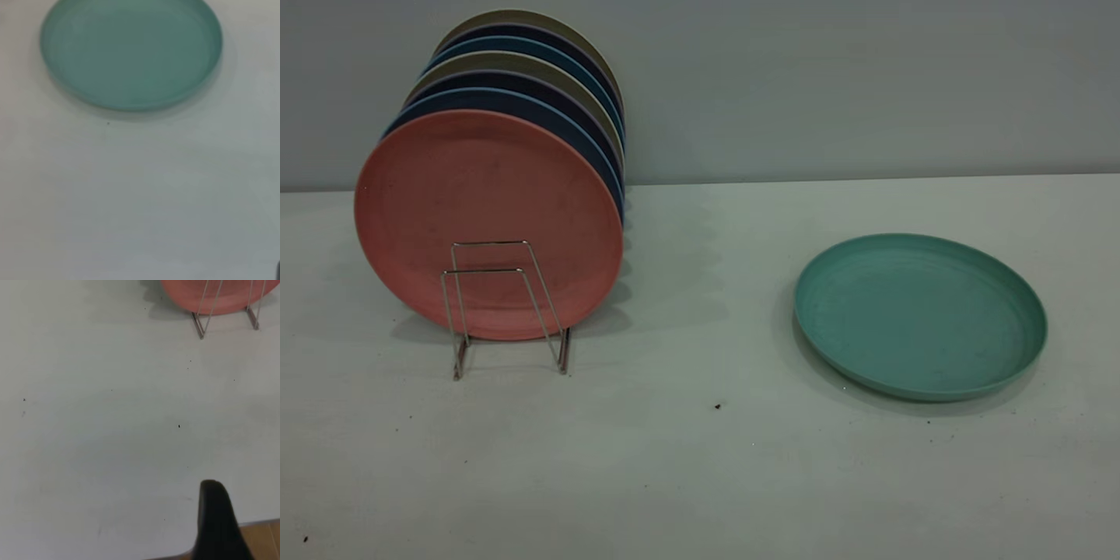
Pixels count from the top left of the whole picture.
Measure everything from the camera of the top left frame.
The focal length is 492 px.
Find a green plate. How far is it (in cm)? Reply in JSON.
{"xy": [130, 43], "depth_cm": 57.8}
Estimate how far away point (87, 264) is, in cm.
44.5
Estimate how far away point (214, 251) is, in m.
0.459
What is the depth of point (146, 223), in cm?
46.9
